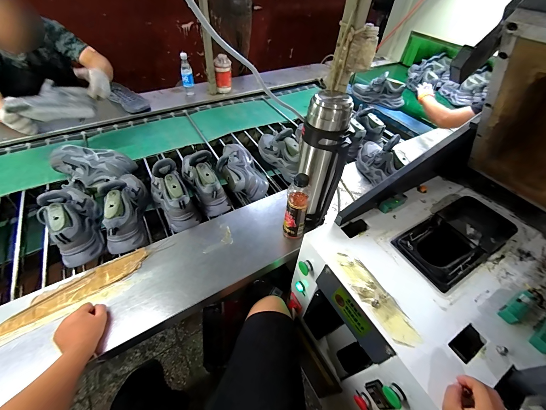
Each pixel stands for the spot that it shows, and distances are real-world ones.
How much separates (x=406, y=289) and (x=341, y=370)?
401mm

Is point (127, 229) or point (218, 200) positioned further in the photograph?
point (218, 200)

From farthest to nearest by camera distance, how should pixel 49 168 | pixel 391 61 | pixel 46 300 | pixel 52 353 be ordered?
pixel 391 61 → pixel 49 168 → pixel 46 300 → pixel 52 353

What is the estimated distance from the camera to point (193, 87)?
1.35 meters

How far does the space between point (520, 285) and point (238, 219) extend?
0.73 meters

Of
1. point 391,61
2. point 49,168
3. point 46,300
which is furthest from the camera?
point 391,61

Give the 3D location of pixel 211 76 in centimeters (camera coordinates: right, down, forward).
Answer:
(-33.8, -70.2, 130.4)

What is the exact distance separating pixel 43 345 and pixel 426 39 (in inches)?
100.41

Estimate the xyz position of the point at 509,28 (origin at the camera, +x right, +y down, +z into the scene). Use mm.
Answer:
(335, -250, 338)

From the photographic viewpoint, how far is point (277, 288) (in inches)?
48.95

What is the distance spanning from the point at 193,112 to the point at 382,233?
3.770 feet

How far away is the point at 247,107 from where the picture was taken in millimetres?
1402

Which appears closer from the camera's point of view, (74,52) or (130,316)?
(130,316)

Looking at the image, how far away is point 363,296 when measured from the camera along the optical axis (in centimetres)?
49.9

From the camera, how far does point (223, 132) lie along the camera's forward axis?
123.2 centimetres

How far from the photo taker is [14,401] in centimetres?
33.9

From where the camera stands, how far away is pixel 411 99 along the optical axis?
1557mm

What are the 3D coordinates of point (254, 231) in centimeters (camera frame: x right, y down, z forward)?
(-6.1, 8.8, 78.1)

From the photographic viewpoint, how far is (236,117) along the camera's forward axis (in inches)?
52.21

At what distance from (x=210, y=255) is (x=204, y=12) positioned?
3.743 feet

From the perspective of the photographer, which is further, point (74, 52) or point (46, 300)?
point (74, 52)

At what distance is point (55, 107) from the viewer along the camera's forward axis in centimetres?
89.9

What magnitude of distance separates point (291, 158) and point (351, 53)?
42.5 cm
